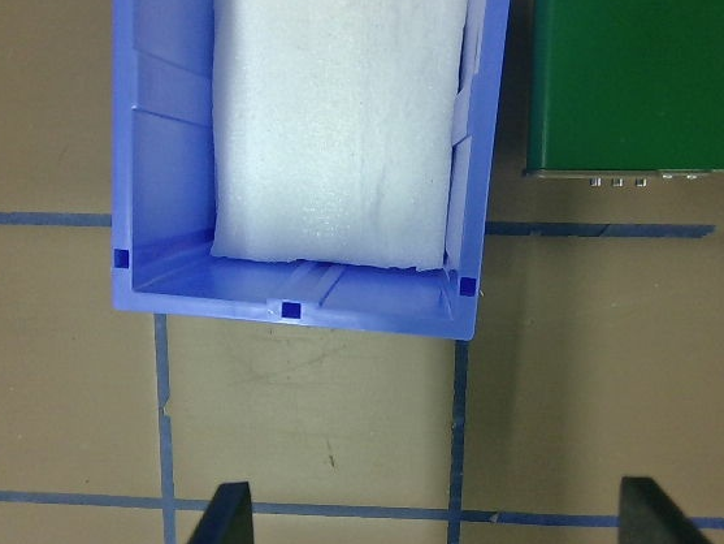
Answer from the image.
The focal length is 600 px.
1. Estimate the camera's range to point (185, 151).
about 15.3 inches
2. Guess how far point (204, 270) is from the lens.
about 16.0 inches
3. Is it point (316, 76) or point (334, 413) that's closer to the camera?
point (316, 76)
